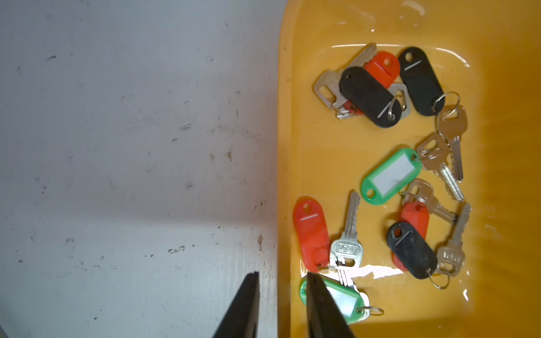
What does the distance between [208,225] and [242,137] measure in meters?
0.064

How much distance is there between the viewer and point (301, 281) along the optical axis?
153mm

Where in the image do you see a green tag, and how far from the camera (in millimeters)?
(345,302), 150 millimeters

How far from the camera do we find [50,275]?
0.508ft

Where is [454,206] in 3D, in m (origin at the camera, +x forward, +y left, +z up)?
(0.153, -0.140, -0.027)

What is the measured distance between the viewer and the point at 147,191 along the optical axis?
0.501 feet

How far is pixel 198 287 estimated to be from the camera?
156mm

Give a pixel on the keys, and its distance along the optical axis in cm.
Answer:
(390, 174), 14.9 cm

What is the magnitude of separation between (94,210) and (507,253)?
286mm

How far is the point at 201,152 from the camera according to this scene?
152 mm

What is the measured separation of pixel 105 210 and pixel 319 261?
154 millimetres

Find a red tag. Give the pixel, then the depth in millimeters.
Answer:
(310,233), 147 millimeters

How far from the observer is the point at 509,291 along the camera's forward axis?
13.4 centimetres

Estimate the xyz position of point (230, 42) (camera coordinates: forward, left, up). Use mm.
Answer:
(148, 28, 83)

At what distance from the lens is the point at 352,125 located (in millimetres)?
149

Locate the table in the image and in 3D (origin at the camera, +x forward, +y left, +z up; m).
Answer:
[109, 145], at (0.151, 0.111, 0.015)

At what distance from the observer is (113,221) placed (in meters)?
0.153

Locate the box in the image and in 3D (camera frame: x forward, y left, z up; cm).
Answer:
[284,129], at (8.7, -0.6, 1.5)

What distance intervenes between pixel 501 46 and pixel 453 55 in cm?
2.5
